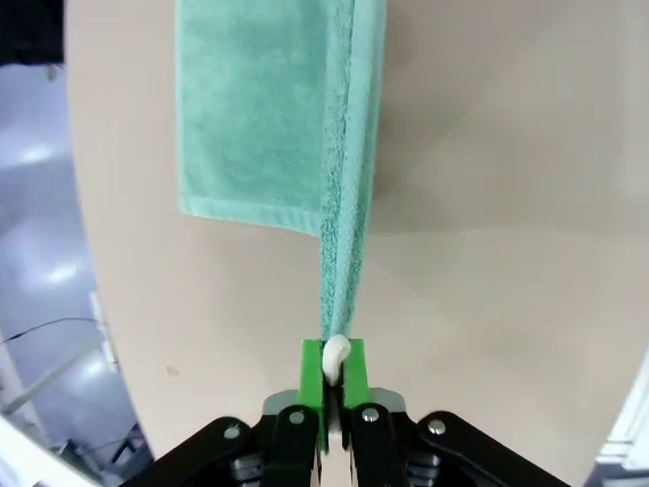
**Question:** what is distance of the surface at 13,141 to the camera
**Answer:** Its depth is about 166.8 centimetres.

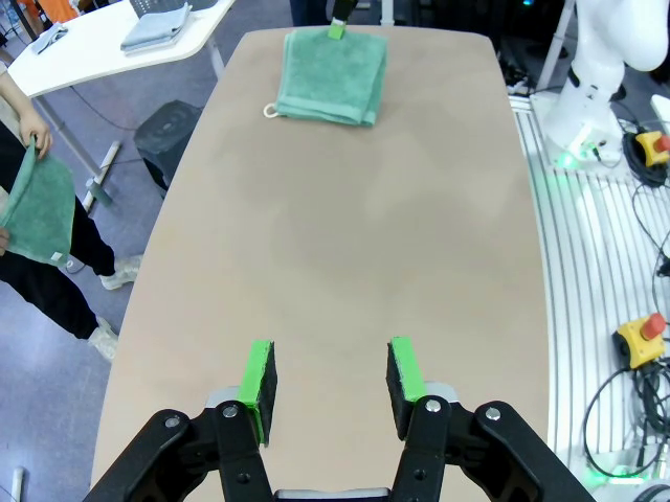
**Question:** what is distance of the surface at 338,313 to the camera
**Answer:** Its depth is about 47.8 centimetres.

